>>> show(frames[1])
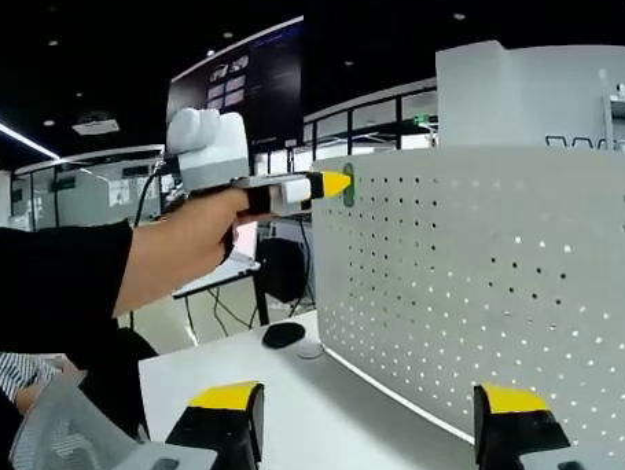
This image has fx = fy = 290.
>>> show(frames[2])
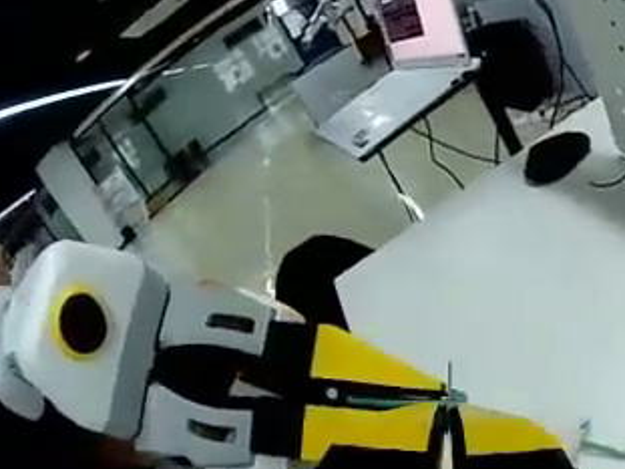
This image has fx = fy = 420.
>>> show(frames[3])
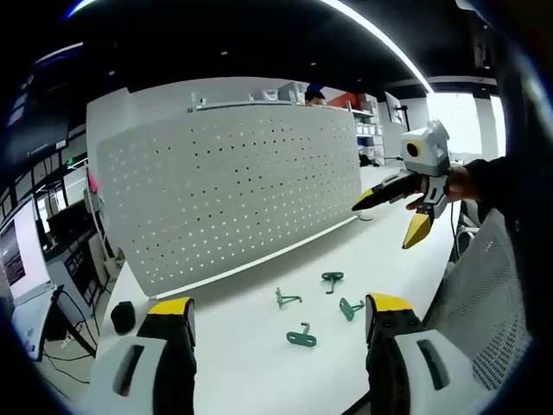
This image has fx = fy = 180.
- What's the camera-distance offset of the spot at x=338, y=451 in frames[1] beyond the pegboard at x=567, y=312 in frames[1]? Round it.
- My estimate is 13 cm.
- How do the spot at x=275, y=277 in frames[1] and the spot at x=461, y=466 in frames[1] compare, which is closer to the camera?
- The spot at x=461, y=466 in frames[1] is in front.
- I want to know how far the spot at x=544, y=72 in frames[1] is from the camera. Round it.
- 174 cm from the camera.
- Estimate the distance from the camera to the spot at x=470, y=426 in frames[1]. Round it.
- Depth: 27 cm.
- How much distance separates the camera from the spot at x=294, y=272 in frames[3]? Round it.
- 39 cm or so.
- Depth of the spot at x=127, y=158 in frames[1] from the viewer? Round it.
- Roughly 478 cm from the viewpoint.
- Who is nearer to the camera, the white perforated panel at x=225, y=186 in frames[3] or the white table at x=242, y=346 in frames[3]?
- Looks like the white table.
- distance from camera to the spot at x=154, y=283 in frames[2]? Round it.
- It's 18 cm away.
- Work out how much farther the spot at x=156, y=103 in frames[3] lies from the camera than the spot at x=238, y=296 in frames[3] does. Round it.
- The spot at x=156, y=103 in frames[3] sits 163 cm further back.
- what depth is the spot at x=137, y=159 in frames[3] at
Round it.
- About 26 cm.
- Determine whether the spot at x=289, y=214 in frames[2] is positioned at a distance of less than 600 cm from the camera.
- yep
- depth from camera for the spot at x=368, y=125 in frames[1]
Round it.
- Looks like 441 cm.
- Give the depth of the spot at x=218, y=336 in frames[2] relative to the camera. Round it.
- Its depth is about 17 cm.
